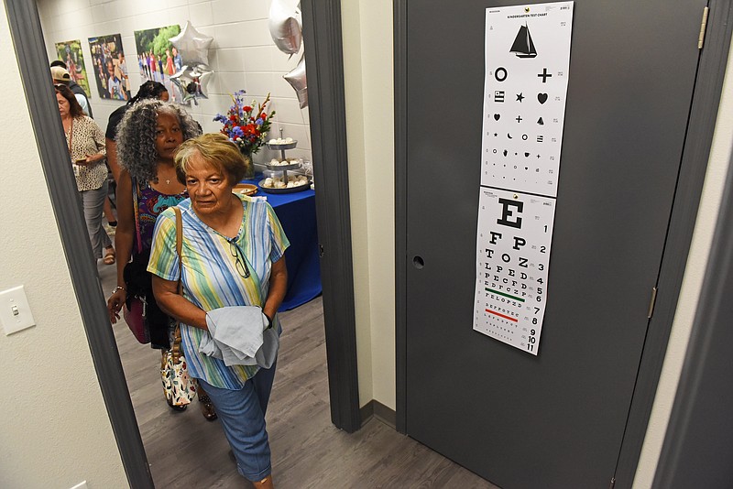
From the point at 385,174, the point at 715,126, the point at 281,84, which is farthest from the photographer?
the point at 281,84

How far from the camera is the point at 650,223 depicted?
4.54 ft

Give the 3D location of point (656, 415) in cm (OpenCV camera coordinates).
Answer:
(88, 52, 154)

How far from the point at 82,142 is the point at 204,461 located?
2642mm

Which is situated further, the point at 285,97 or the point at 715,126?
the point at 285,97

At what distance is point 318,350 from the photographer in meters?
3.10

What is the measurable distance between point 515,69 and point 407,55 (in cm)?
42

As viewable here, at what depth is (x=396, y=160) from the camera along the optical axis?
1930mm

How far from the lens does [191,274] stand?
67.8 inches

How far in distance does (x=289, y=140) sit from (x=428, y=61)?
2.20 m

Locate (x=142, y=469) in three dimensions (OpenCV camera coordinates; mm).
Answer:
(-709, 712, 1596)

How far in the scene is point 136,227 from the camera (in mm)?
2164

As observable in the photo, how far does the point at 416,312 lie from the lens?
209cm

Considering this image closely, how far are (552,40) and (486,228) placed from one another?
62 centimetres

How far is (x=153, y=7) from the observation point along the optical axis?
4824 mm

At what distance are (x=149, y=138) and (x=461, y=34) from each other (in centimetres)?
130

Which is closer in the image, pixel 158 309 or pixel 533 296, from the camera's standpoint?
pixel 533 296

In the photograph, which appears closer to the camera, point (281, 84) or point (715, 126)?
point (715, 126)

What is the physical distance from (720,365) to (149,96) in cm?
322

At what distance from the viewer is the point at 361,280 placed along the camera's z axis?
7.28 ft

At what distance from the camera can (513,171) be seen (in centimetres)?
160

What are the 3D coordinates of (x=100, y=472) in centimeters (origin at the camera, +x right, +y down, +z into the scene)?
(-79, 68, 150)

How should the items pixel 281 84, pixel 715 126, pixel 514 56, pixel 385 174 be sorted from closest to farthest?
pixel 715 126 < pixel 514 56 < pixel 385 174 < pixel 281 84
